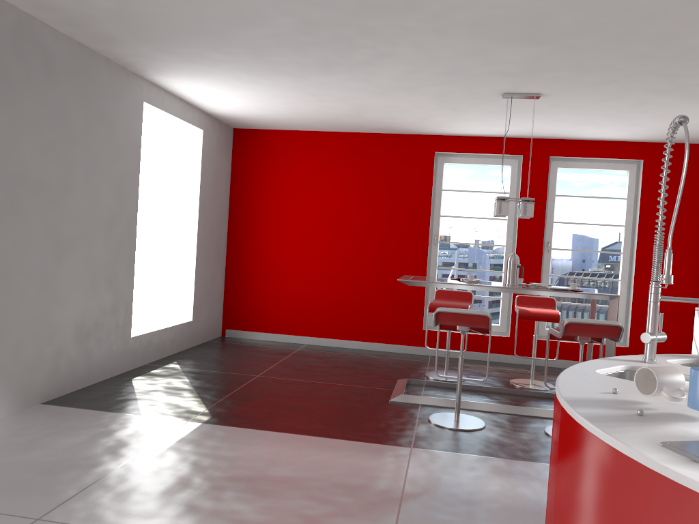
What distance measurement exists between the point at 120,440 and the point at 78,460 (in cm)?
37

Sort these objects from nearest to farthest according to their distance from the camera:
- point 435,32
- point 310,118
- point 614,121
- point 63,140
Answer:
point 435,32 → point 63,140 → point 614,121 → point 310,118

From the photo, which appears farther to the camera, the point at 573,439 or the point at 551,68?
the point at 551,68

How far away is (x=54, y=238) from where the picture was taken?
4.28 m

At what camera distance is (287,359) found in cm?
640

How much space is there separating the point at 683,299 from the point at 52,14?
3928mm

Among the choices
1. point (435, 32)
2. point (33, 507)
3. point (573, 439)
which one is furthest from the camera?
point (435, 32)

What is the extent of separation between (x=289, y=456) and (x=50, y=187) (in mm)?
2481

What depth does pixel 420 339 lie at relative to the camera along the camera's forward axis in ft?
23.6

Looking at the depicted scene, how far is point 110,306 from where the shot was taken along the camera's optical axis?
505 centimetres

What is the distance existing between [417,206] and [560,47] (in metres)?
3.41

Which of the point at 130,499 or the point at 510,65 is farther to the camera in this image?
the point at 510,65

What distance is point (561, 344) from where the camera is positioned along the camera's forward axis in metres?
6.92

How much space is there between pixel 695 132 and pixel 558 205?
156cm

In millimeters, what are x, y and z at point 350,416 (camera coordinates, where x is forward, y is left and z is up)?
(4428, -7, -1131)

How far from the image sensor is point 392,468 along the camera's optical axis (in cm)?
345

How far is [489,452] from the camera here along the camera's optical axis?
3840mm

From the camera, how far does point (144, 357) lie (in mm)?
5679

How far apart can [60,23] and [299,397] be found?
319cm

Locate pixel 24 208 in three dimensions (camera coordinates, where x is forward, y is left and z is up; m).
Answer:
(3.96, 2.13, 0.35)

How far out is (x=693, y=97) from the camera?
4841 millimetres

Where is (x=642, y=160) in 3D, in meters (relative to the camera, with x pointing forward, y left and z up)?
(6.75, -3.27, 1.13)

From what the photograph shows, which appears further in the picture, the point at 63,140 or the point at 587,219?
the point at 587,219
